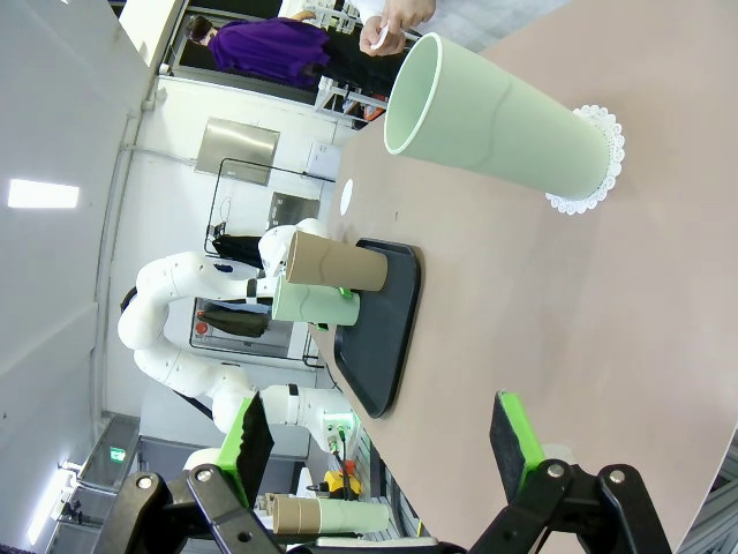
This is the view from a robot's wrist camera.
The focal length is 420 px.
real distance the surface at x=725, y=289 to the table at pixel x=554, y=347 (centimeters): 15
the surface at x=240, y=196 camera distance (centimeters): 422
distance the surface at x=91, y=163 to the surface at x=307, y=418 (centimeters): 325
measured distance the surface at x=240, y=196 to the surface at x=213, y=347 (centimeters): 168
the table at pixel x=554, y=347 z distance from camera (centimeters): 31
